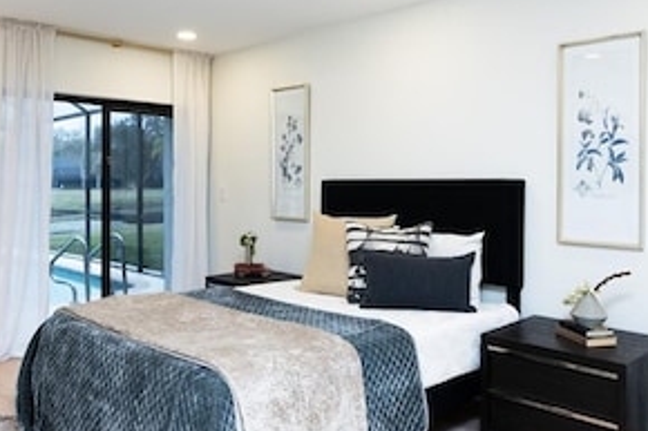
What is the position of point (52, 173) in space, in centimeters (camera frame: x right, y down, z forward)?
(-201, -32, 471)

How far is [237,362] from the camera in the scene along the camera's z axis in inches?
89.8

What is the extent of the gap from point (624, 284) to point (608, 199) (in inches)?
16.6

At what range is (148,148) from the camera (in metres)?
5.44

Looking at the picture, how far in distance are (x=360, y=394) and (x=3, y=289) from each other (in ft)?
10.2

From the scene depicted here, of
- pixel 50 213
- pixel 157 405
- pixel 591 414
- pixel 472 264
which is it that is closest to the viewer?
pixel 157 405

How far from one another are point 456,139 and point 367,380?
5.93 feet

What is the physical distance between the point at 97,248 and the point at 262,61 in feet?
6.68

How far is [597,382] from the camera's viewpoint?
2.65 m

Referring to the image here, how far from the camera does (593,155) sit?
3214 millimetres

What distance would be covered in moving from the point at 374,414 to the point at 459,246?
1272 mm

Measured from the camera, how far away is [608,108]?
3149 mm

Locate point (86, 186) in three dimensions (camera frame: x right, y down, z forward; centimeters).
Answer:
(-190, -24, 508)

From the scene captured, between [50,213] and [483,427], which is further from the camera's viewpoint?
[50,213]

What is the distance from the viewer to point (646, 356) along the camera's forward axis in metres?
2.72

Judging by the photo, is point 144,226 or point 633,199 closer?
point 633,199

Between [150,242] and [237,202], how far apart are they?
0.82m

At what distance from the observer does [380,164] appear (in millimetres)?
4294

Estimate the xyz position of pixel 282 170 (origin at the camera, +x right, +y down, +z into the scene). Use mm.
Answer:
(-327, -359, 5030)

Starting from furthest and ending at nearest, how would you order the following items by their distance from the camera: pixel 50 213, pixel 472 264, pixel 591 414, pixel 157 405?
pixel 50 213 > pixel 472 264 > pixel 591 414 > pixel 157 405

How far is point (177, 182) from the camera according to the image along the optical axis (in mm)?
5372

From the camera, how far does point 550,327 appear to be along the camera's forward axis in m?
3.19

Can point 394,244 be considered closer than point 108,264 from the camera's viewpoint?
Yes
